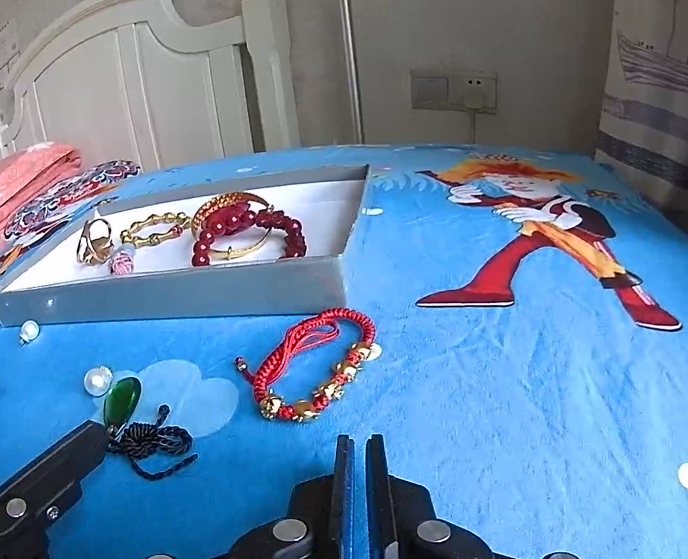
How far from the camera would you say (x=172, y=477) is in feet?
0.431

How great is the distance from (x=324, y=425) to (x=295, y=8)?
0.928m

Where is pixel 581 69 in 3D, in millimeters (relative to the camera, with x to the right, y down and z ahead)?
(446, -431, 638)

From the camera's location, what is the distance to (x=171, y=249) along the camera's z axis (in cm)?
31.3

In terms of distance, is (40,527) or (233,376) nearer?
(40,527)

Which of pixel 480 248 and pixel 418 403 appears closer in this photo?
pixel 418 403

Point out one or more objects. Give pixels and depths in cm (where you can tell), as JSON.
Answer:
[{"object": "green pendant", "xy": [121, 402], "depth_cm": 16.1}, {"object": "red cord bracelet", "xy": [315, 368]}, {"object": "grey tray", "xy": [165, 301], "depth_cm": 21.7}]

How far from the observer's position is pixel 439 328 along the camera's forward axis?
19.1 centimetres

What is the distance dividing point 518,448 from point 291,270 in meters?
0.127

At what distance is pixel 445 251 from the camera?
0.851ft

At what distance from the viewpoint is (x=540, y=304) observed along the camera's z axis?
0.201 metres

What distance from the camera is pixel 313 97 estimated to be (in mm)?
878

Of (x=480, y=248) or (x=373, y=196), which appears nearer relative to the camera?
(x=480, y=248)

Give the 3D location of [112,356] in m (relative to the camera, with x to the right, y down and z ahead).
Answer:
(-0.128, 0.038, 0.201)

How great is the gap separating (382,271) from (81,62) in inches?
52.35

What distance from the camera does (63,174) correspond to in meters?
1.109

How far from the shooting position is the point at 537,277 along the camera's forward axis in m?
0.224

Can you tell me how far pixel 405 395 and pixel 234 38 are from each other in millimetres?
937
